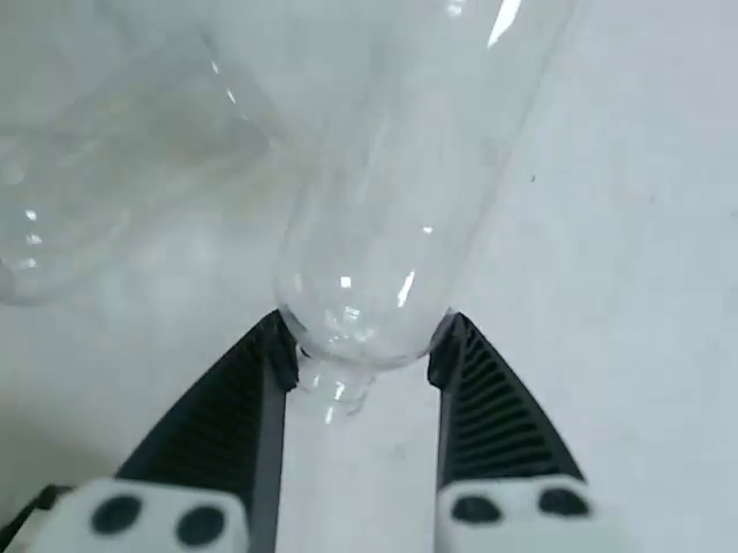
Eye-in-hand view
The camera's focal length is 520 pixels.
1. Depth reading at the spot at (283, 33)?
15.2 centimeters
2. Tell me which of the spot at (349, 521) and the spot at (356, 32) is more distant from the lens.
The spot at (349, 521)
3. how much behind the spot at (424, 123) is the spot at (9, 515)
5.3 centimeters
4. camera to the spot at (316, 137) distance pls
16.1 centimeters
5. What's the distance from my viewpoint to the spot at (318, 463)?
20.6 centimeters
